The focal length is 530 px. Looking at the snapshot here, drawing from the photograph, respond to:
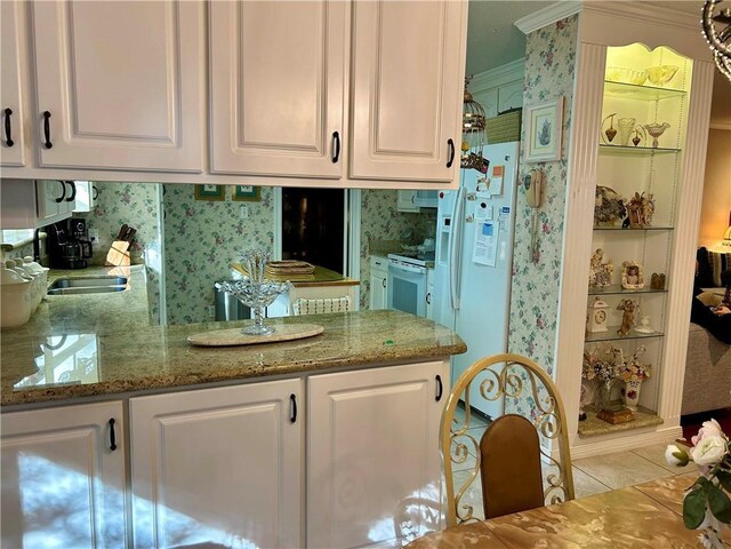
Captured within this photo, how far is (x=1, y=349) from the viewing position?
70.3 inches

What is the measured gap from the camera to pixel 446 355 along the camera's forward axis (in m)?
1.99

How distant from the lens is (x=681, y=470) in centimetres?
295

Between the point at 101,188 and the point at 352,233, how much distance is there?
2.37 metres

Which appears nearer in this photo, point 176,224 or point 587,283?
point 587,283

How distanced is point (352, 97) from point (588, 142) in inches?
65.6

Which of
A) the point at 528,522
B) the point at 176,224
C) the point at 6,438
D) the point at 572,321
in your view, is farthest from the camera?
the point at 176,224

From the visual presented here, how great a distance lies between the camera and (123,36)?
5.10 ft

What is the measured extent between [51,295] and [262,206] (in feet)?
8.68

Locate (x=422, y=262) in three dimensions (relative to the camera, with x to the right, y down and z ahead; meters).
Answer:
(0.46, -0.10, 4.36)

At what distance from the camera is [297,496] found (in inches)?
72.2

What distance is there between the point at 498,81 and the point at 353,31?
2.53m

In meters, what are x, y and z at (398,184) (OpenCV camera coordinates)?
(0.12, -0.33, 1.98)

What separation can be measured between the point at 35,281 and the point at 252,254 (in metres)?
1.09

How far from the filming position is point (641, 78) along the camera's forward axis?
3240 millimetres

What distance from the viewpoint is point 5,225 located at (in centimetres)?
167

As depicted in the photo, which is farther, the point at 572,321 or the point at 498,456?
the point at 572,321

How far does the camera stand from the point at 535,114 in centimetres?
317

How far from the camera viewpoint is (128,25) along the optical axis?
5.10 feet

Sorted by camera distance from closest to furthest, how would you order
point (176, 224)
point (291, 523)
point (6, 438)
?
1. point (6, 438)
2. point (291, 523)
3. point (176, 224)

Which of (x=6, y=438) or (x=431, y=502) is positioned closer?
(x=6, y=438)

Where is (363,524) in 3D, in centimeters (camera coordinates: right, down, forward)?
(-1, 91, 195)

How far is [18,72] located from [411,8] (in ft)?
4.09
